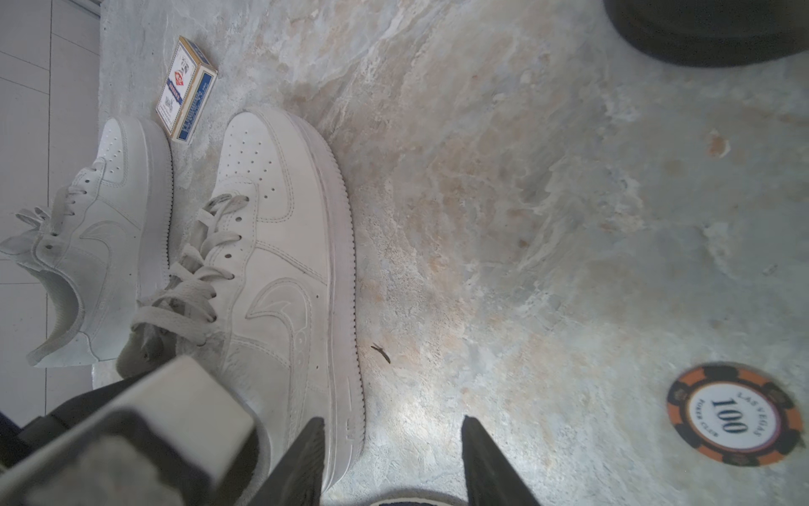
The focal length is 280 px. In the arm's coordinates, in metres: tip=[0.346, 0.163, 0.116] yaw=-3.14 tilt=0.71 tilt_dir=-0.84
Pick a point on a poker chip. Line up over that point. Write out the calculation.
Poker chip: at (723, 412)
Spot straight below the gripper: (470, 360)
Gap right in the image: about 0.112 m
Gap up in the image: about -0.006 m
Image right, in the arm's axes = (cos(yaw), sin(yaw)) = (cos(-3.14), sin(-3.14)) = (-1.000, -0.002)
Image up, in the arm's axes = (-sin(yaw), cos(yaw)) = (0.002, -1.000)
Move = gap right * image right + gap up * image up = 0.112 * (-1.000, -0.002) + (-0.006) * (0.002, -1.000) = (-0.112, 0.006) m
New position = tip + move = (0.346, 0.163) + (-0.112, 0.006) = (0.234, 0.169) m
Length of the move = sqrt((-0.112)^2 + 0.006^2) = 0.112 m
Lined up before the move (within 0.02 m)? 0.112 >= 0.02, so no
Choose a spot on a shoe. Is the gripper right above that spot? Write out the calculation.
Shoe: at (94, 248)
Spot straight below the gripper: (470, 360)
Gap right in the image: about -0.380 m
Gap up in the image: about 0.077 m
Image right, in the arm's axes = (cos(yaw), sin(yaw)) = (cos(-3.14), sin(-3.14)) = (-1.000, -0.002)
Image up, in the arm's axes = (-sin(yaw), cos(yaw)) = (0.002, -1.000)
Move = gap right * image right + gap up * image up = -0.380 * (-1.000, -0.002) + 0.077 * (0.002, -1.000) = (0.380, -0.076) m
New position = tip + move = (0.346, 0.163) + (0.380, -0.076) = (0.726, 0.087) m
Length of the move = sqrt(0.380^2 + (-0.076)^2) = 0.388 m
Lined up (within 0.02 m)? 0.388 >= 0.02, so no
